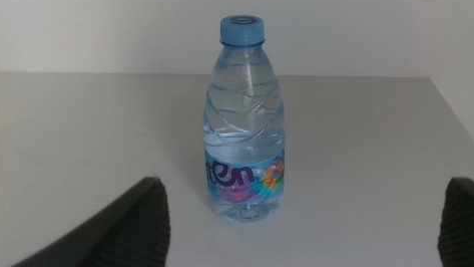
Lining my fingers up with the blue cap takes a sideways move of 4 centimetres to the left.
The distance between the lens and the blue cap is 32 centimetres.
